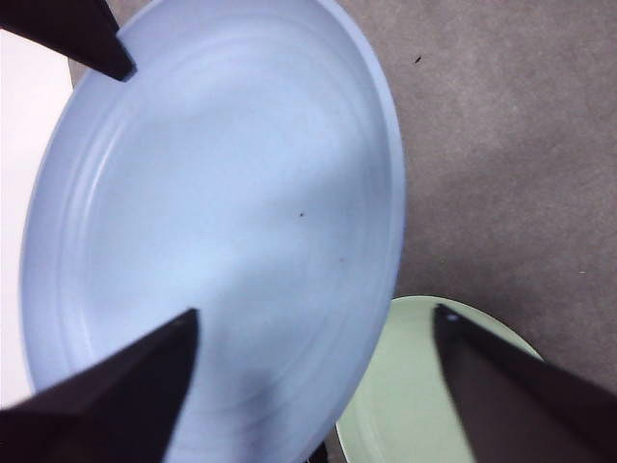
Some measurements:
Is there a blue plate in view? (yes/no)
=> Yes
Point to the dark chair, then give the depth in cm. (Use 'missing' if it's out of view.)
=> missing
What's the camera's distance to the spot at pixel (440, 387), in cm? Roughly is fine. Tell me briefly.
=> It's about 34 centimetres away.
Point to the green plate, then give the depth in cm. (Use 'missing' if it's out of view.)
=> (405, 386), 36 centimetres
